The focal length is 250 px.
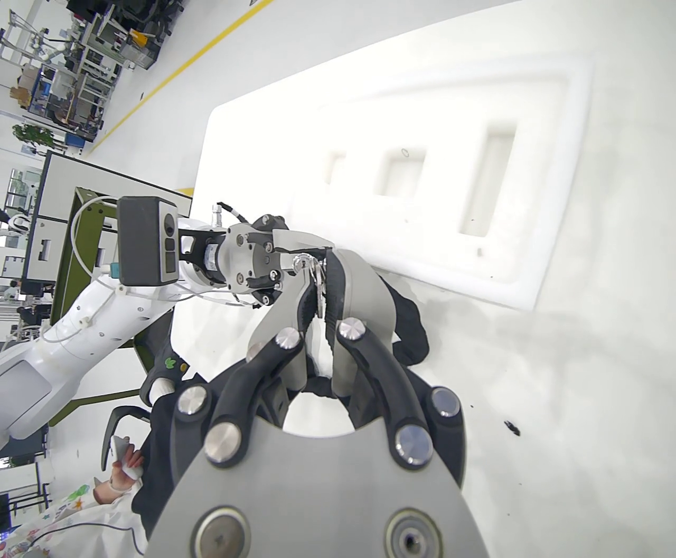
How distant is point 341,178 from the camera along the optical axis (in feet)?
0.99

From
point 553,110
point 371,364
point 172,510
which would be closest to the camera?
point 172,510

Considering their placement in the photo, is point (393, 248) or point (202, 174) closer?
point (393, 248)

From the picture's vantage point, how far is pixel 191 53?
8.453ft

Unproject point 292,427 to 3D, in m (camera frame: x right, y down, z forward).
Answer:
(-0.047, 0.226, 0.365)

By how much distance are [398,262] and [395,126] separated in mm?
148

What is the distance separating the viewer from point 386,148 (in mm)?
268

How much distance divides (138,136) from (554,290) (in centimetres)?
474.2

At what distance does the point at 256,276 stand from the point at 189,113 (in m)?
2.92

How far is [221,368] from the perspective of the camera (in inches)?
19.16

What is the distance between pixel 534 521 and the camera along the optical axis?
0.19m

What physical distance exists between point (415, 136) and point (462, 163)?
0.191 feet

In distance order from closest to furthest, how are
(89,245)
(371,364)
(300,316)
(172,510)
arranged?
1. (172,510)
2. (371,364)
3. (300,316)
4. (89,245)

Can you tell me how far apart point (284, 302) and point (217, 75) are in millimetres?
2748

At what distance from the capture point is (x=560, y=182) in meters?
0.17

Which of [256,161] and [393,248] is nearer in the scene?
[393,248]

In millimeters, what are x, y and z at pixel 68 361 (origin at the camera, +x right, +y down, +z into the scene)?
(-343, 118, 323)

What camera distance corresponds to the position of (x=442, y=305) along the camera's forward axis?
0.836ft

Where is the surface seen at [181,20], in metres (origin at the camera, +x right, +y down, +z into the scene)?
(-1.863, -3.311, 3.027)

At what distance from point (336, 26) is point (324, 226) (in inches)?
61.53

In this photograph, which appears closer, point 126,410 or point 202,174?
point 202,174

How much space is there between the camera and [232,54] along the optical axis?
1.94m

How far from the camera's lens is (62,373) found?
0.33 m
